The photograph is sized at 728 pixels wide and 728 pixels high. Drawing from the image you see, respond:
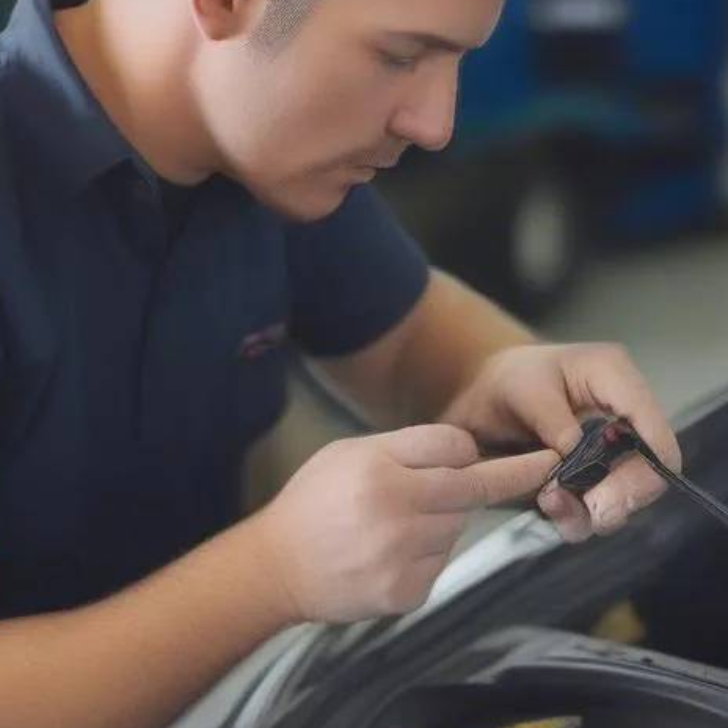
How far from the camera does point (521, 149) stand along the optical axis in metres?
3.76

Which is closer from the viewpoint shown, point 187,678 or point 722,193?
point 187,678

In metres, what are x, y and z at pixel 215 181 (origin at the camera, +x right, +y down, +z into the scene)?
(-0.10, -0.12, 1.11)

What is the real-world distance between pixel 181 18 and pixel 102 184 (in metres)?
0.12

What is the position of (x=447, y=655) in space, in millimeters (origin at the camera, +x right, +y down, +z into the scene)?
(51, 179, 982)

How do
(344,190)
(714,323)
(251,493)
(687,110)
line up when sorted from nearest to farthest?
(344,190)
(251,493)
(714,323)
(687,110)

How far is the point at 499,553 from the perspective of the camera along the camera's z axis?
1.06 metres

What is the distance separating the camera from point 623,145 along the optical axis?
4350 mm

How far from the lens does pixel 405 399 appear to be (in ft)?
4.30

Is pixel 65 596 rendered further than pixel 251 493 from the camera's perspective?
No

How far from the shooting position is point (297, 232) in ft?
4.08

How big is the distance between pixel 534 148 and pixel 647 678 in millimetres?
3018

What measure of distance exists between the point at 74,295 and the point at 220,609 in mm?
248

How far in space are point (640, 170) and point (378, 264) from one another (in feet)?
11.3

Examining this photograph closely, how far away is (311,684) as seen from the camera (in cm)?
98

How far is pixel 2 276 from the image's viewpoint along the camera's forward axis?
0.96 meters

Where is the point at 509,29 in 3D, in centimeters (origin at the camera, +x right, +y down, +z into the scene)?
(37, -86, 415)

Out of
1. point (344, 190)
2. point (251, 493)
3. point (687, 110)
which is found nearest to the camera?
point (344, 190)

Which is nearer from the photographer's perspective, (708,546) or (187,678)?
(187,678)

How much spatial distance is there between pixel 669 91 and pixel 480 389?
3877mm

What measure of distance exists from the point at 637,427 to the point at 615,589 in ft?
0.36

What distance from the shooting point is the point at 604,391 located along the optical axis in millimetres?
1051

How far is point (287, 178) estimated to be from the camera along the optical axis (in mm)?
1015
